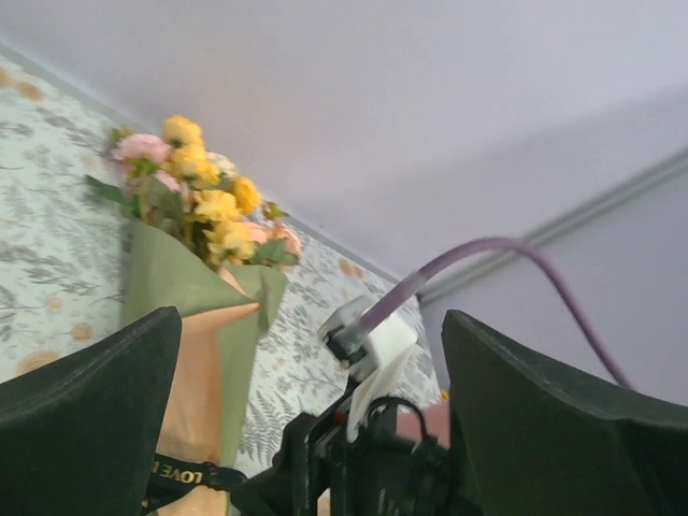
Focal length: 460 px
[INFO] the bouquet at (215, 244) side relative to gripper (left/right): left
[INFO] camera range to the bouquet at (215, 244) (metres): 0.564
